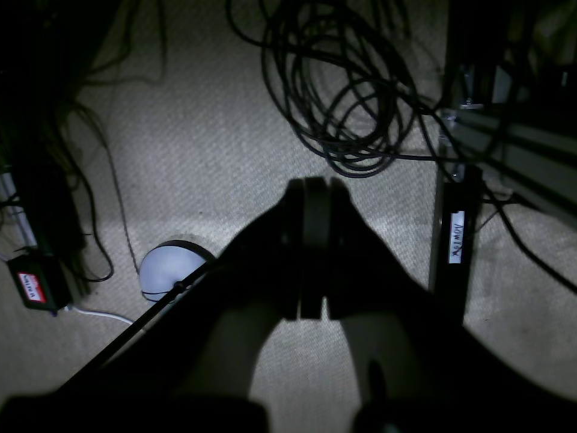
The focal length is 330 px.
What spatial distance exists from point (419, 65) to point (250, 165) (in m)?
0.26

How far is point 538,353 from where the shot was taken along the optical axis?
0.50 meters

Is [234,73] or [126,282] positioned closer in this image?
[234,73]

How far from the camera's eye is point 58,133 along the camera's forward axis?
54.3cm

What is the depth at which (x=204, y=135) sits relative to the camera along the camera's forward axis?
0.48m

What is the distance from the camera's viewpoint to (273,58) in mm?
428

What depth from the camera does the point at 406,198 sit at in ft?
1.51

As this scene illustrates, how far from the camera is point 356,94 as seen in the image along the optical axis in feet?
1.39

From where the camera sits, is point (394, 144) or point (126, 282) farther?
point (126, 282)

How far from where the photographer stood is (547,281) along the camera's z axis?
0.46 meters

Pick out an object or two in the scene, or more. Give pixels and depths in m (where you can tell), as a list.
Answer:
- white label (455, 238)
- pale carpeted floor (214, 138): 0.482 m

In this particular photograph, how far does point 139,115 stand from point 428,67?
40.6 cm

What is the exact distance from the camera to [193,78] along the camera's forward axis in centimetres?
45.6

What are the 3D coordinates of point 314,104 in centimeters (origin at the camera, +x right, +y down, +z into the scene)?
(3.5, -15.0, 44.0)

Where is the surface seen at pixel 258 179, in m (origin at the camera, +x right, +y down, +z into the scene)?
(-0.042, -0.054, 0.488)

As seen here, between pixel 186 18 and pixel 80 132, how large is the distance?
9.78 inches

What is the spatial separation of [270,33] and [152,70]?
173 mm
